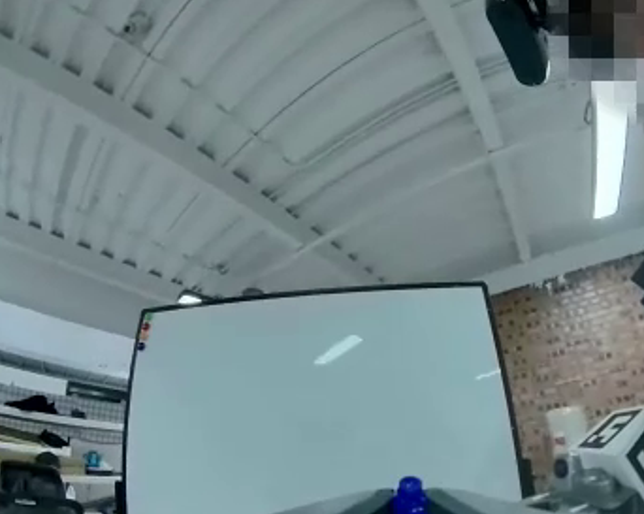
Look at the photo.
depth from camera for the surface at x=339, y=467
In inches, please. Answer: Around 22.8in
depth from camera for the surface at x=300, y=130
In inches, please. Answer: Around 67.6in
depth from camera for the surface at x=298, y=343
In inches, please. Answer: Around 31.3in
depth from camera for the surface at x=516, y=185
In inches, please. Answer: Around 69.5in
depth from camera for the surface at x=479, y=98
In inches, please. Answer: Around 49.4in
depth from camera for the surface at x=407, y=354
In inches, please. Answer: Around 28.3in
